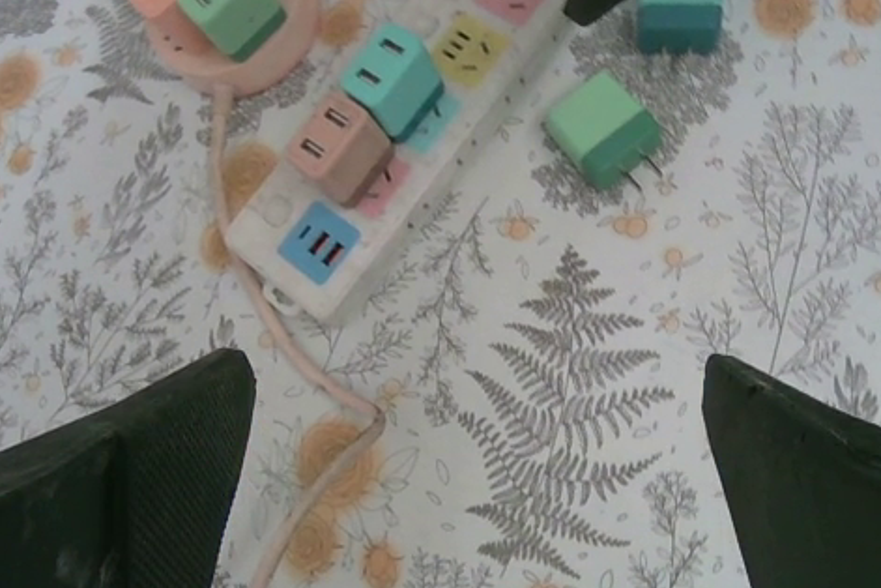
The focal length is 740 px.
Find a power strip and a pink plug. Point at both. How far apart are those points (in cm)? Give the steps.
Power strip: pixel (485, 10), depth ≈ 38.7 cm
Pink plug: pixel (339, 150), depth ≈ 33.4 cm
Offset in the image plane ≈ 10.7 cm
Depth offset = 38.7 - 33.4 = 5.3 cm
Distance = √(offset in the image plane² + depth offset²) = √(10.7² + 5.3²) = 11.9 cm
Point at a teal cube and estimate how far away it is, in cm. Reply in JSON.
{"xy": [227, 0], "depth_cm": 37.0}
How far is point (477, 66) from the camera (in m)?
0.38
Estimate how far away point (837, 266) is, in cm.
35.0
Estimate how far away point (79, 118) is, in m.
0.46
